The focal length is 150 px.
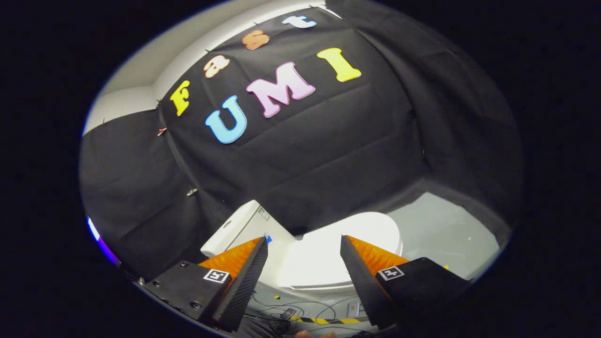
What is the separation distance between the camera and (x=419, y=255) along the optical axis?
51.7cm

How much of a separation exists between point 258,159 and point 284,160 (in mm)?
178

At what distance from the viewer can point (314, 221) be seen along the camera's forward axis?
114.4 cm

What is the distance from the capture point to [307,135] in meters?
0.88

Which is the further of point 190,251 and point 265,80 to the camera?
point 190,251

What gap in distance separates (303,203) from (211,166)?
31.38 inches

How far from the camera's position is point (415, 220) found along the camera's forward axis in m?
0.74

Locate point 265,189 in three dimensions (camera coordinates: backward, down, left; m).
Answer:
(-1.077, 0.117, 0.277)

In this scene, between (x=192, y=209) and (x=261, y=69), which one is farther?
(x=192, y=209)

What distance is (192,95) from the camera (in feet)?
2.88

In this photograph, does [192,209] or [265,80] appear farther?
[192,209]

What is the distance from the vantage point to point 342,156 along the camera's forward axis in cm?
90.5

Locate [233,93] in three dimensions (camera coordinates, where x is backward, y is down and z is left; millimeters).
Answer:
(-838, -652, 491)

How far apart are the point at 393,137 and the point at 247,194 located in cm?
112.2

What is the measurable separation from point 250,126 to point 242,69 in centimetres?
52.2

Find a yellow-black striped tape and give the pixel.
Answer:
(324, 321)

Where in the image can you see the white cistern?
(244, 227)

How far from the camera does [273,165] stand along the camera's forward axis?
3.242ft

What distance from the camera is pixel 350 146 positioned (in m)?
0.87
